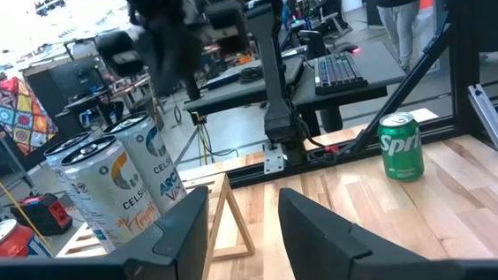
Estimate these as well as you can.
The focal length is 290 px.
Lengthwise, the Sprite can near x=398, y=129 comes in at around 13.0 cm.
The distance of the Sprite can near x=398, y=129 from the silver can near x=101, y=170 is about 49.9 cm.
